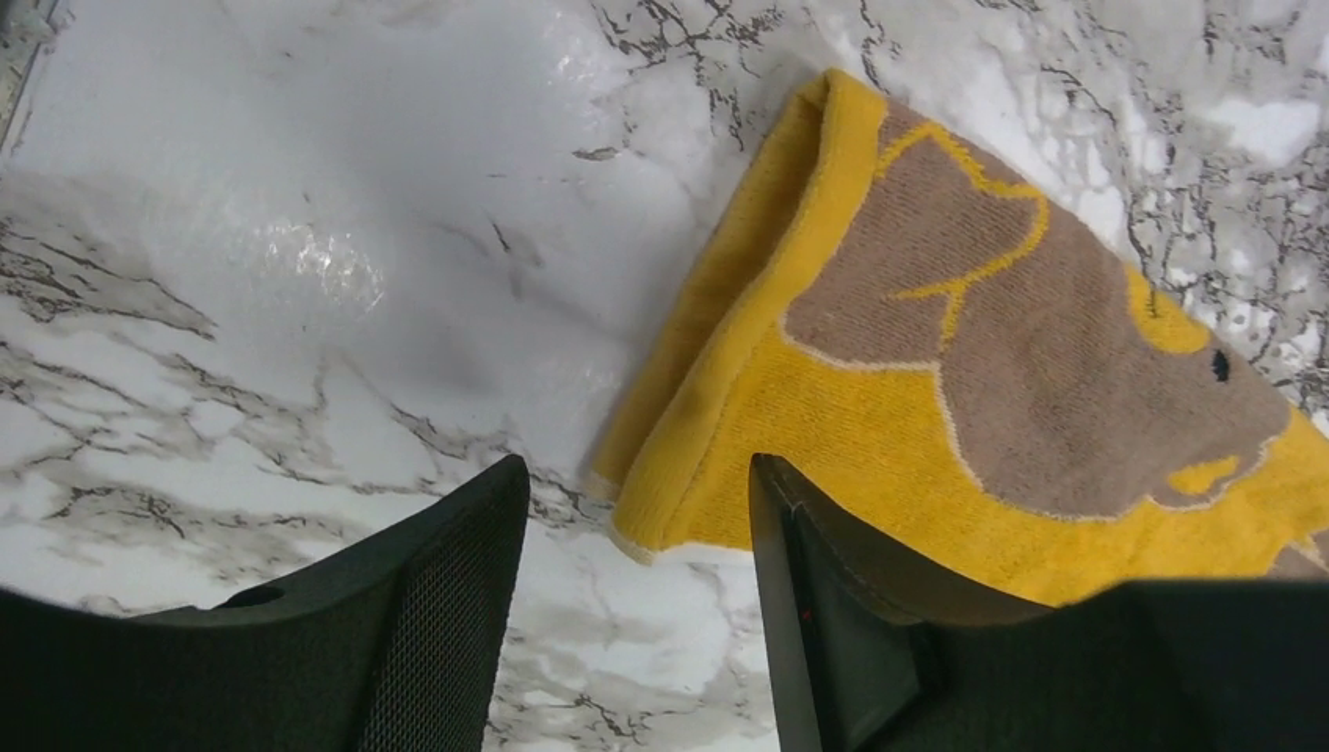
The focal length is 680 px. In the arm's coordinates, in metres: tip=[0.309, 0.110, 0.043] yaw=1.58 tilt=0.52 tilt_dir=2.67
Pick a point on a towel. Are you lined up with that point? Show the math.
Towel: pixel (916, 340)
Where the gripper would land: (611, 410)
Error right in the picture ≈ 0.083 m
Error up in the picture ≈ 0.014 m
Picture right, in the arm's axes = (cos(yaw), sin(yaw)) = (cos(1.58), sin(1.58)) = (-0.009, 1.000)
Picture up, in the arm's axes = (-sin(yaw), cos(yaw)) = (-1.000, -0.009)
Move = error right × picture right + error up × picture up = 0.083 × (-0.009, 1.000) + 0.014 × (-1.000, -0.009) = (-0.015, 0.083) m
Goal = tip + move = (0.309, 0.110) + (-0.015, 0.083) = (0.294, 0.193) m
Distance to move = √((-0.015)² + 0.083²) = 0.084 m
Lined up (within 0.02 m)? 0.084 ≥ 0.02, so no
